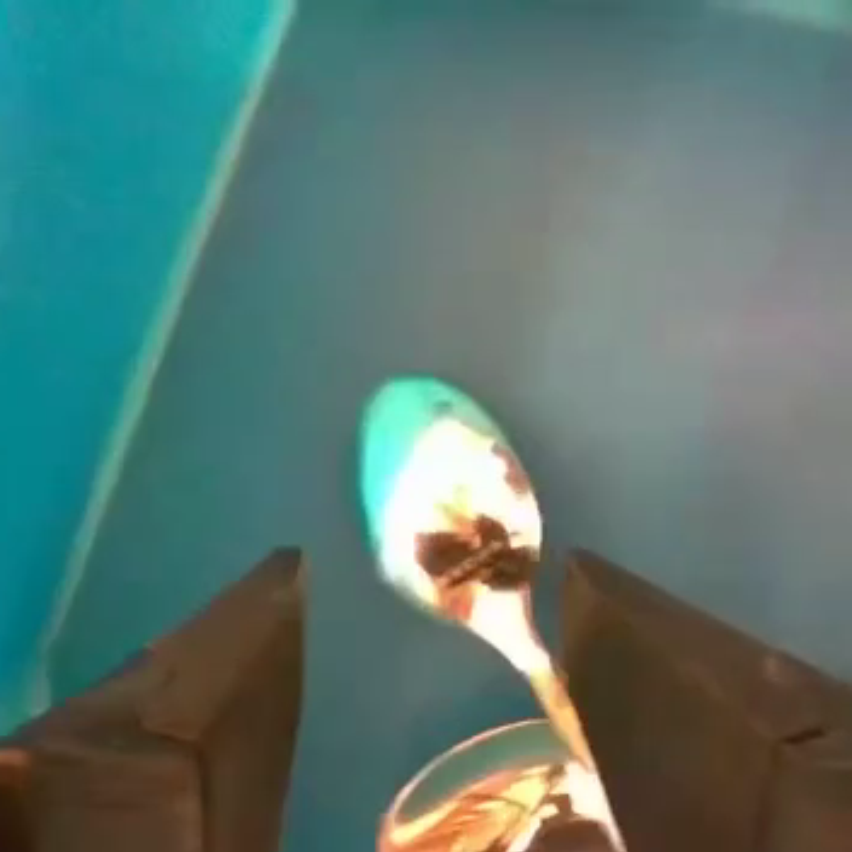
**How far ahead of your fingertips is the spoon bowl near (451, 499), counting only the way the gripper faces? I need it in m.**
0.011m or so.

